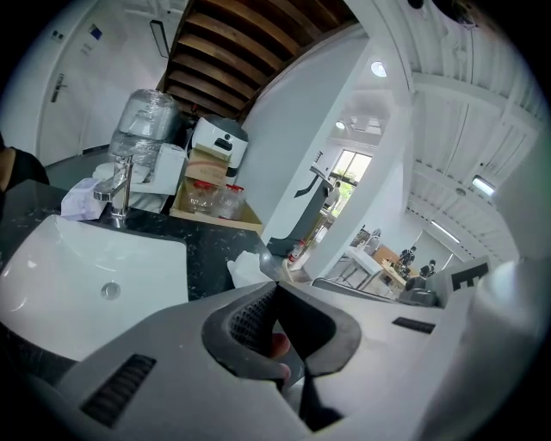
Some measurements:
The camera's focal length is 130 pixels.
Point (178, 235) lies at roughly 0.32 m from the camera.
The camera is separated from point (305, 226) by 1.49 m.
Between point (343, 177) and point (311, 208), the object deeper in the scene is point (343, 177).
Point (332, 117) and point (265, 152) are 0.63 m apart.
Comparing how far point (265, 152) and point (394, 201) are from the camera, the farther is point (394, 201).
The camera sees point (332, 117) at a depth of 0.68 m.
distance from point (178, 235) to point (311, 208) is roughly 1.28 m
